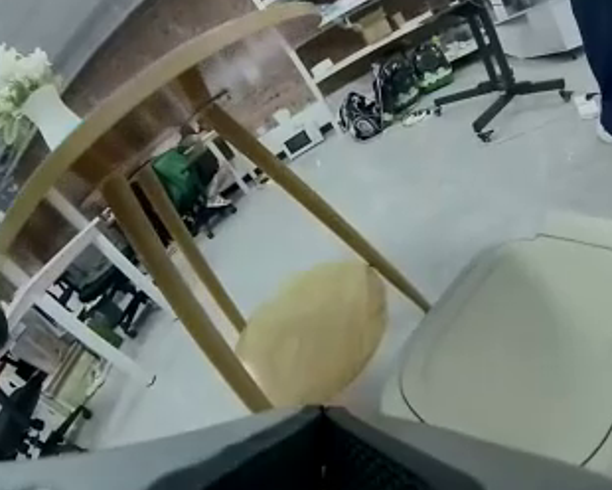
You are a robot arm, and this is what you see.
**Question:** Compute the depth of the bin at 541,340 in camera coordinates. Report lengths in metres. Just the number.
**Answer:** 0.199

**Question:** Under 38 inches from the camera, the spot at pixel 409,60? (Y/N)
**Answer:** N

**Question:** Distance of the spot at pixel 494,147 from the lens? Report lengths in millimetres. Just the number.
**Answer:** 1193

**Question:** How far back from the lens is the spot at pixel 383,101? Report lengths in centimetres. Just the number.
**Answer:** 215.8

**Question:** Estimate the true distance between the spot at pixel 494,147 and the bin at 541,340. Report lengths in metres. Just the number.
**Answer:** 1.305

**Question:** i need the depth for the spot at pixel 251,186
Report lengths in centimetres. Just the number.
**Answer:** 336.8

